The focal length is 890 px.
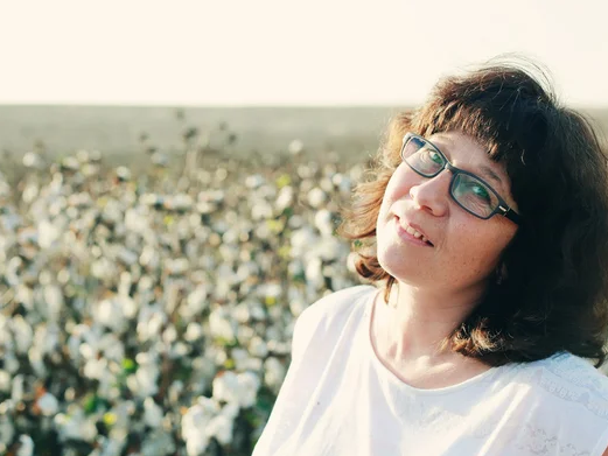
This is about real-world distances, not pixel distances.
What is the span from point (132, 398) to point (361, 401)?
160 centimetres

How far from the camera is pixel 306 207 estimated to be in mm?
4227

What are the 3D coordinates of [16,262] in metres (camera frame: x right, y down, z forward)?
(-1.16, 0.14, 3.63)

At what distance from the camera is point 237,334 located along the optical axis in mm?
3305

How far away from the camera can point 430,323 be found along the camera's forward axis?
1556 millimetres

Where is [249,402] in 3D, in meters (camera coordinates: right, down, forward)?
(-0.16, 0.50, 2.54)

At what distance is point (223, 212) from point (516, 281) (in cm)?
299

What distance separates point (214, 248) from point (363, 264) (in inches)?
90.7

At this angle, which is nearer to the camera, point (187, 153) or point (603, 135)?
point (603, 135)

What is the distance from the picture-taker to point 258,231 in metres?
3.93

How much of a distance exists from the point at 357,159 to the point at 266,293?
23.2 feet

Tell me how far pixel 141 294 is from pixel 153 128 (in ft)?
32.4

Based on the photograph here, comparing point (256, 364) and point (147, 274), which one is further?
point (147, 274)

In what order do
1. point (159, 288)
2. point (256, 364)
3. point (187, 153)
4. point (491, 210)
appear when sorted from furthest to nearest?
point (187, 153)
point (159, 288)
point (256, 364)
point (491, 210)

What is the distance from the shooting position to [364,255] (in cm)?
197

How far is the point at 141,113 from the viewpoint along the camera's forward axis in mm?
14104

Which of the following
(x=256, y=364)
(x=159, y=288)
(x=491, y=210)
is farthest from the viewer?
(x=159, y=288)

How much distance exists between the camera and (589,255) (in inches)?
59.5

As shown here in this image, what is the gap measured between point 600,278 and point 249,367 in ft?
5.60

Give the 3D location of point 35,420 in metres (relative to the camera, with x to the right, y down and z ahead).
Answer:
(-0.91, 0.65, 3.04)

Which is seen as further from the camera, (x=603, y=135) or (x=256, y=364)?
(x=256, y=364)

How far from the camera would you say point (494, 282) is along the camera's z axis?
61.5 inches

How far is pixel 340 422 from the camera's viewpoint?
5.11 ft
